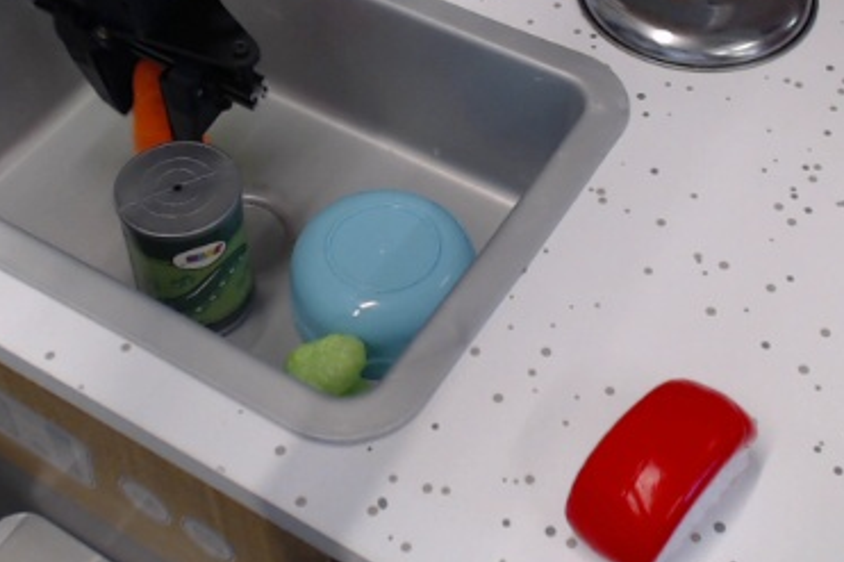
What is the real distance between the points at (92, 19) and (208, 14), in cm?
5.1
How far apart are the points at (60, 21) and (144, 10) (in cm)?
5.1
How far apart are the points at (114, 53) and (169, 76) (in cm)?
4.8
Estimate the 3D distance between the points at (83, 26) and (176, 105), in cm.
4.5
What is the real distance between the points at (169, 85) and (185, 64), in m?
0.01
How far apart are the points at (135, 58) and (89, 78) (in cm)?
2.2
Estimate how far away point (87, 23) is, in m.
0.51
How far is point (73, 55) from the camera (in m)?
0.52
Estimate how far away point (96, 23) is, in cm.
51.4
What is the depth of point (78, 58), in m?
0.52
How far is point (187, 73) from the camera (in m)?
0.49
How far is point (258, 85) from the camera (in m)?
0.50
